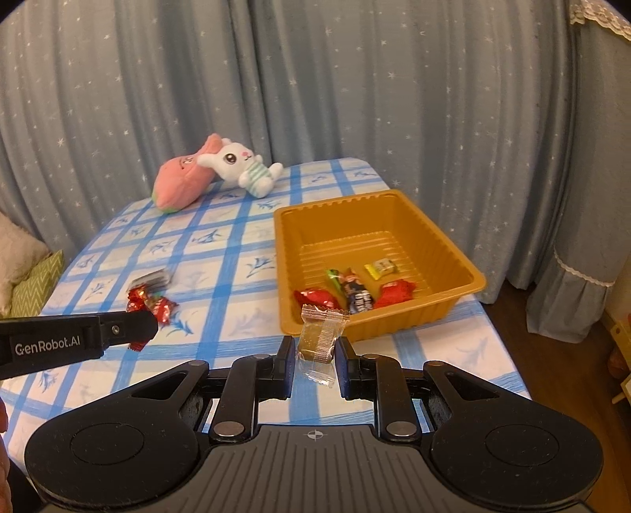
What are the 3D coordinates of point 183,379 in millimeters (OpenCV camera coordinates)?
(-38, 31, 77)

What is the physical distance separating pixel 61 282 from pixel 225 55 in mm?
723

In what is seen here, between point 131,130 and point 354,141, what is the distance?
731mm

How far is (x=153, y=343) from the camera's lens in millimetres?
350

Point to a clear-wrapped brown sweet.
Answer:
(318,339)

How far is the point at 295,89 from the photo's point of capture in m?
0.70

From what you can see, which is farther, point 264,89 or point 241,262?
point 264,89

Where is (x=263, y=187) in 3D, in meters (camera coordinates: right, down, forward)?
(-0.113, -0.193, 0.636)

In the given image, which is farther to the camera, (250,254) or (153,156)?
(153,156)

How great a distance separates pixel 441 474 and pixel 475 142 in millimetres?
1142

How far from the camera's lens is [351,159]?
82.6 cm

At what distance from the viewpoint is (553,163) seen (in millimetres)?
847

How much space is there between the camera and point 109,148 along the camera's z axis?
765 mm

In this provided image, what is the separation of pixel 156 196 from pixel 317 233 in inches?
17.15

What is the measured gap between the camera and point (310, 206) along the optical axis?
1.518 ft

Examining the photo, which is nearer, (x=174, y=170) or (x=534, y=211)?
(x=174, y=170)

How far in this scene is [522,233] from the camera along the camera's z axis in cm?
111.8

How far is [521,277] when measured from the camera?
1.22m
